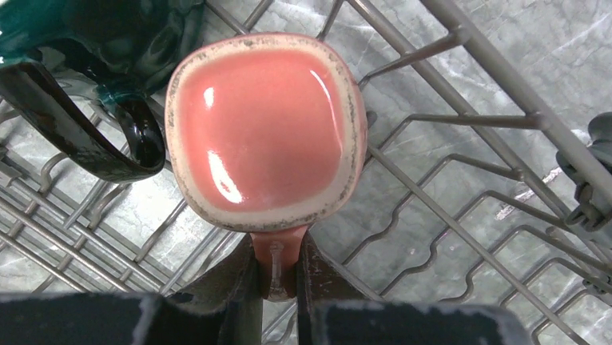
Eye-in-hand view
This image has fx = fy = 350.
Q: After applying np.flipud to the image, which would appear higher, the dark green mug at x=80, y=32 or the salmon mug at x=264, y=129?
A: the salmon mug
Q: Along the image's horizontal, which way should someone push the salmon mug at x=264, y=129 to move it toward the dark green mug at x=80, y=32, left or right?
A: left
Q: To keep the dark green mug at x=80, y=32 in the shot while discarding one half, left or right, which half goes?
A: right
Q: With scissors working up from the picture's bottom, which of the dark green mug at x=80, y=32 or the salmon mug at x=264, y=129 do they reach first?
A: the salmon mug
